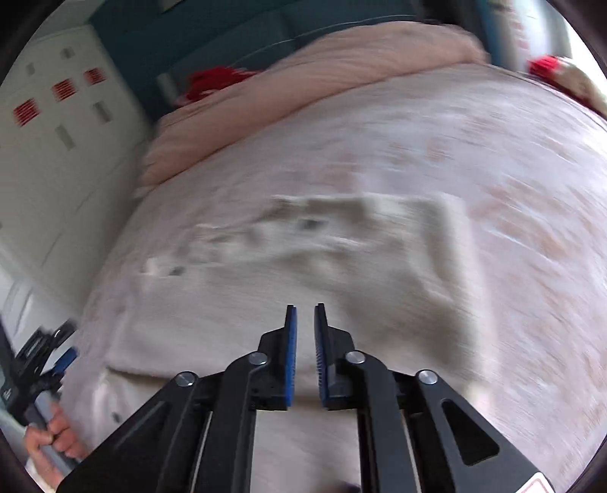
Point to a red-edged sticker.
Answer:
(538,485)

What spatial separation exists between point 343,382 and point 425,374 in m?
0.030

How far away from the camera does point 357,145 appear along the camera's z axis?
0.369 meters

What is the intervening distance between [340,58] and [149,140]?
161.9 cm

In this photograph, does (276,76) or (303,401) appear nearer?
(303,401)

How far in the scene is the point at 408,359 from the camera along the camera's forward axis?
136mm

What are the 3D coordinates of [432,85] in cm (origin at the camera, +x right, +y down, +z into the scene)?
(36.8, -48.7, 46.9)

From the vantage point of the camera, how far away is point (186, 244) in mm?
380

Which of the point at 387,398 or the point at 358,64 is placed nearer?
the point at 387,398

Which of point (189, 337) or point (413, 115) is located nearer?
point (189, 337)

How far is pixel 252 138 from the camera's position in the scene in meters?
0.640

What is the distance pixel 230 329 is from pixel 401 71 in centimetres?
93.4

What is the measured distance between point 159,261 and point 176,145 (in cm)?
56.3

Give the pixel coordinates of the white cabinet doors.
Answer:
(57, 113)

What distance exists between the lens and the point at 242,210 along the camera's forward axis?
14.57 inches

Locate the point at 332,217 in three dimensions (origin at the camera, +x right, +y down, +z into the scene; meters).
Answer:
(0.032, -0.043, 0.264)

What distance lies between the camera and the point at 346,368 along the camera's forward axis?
0.252 feet

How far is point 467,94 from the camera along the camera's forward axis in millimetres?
377

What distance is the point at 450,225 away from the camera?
0.197m
